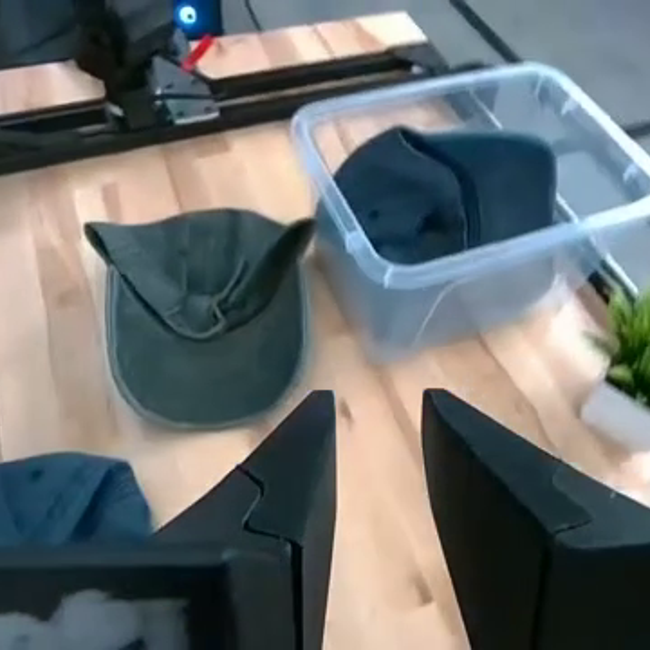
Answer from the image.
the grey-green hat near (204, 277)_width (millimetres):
157
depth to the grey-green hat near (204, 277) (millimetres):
534
